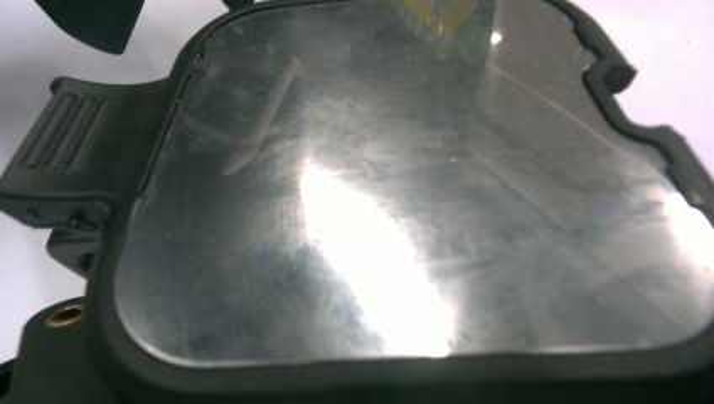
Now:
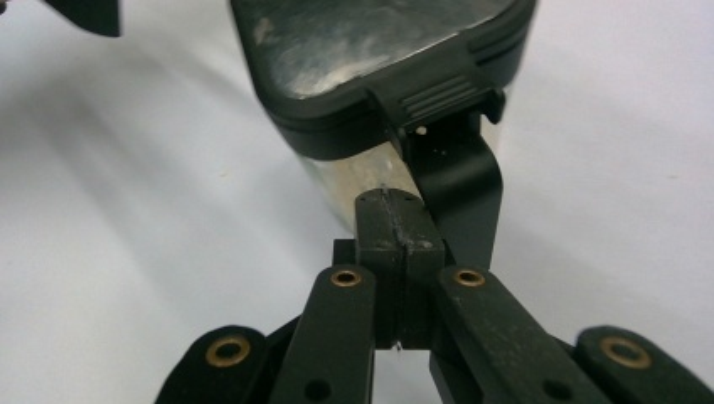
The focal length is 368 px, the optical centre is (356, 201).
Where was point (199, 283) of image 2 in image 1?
out of view
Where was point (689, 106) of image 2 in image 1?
out of view
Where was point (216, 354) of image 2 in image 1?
on the gripper
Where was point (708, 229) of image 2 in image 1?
out of view
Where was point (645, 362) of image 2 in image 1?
on the gripper
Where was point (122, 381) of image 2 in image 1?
out of view
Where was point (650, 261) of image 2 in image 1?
out of view
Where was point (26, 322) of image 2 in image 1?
out of view
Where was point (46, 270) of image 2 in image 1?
out of view
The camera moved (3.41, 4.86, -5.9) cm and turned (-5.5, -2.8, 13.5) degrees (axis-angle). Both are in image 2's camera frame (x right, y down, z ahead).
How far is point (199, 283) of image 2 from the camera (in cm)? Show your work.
Match in image 1: out of view, so can't triangulate
Estimated depth ~ 17.0 cm
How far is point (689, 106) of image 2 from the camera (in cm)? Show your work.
Match in image 1: out of view, so can't triangulate
Estimated depth ~ 15.3 cm
